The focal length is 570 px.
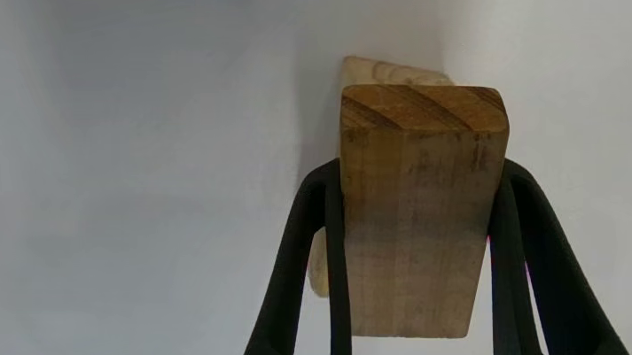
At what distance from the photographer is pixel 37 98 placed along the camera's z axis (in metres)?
0.198

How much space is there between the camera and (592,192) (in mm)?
217

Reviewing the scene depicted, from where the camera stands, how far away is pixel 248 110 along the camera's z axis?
205 mm

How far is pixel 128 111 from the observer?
20.3 cm

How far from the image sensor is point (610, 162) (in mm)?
211

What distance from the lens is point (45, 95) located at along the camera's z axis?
0.648 ft

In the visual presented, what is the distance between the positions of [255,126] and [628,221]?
15.3 centimetres

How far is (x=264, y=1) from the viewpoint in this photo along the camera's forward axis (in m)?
0.188

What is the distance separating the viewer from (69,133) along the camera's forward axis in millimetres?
205

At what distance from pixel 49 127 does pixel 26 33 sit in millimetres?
32

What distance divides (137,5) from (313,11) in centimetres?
5.5

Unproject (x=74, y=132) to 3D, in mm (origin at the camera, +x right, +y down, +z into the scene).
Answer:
(-83, -15, 205)

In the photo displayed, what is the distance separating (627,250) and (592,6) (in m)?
0.106

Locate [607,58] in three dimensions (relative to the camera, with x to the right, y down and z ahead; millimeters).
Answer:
(103, -42, 195)

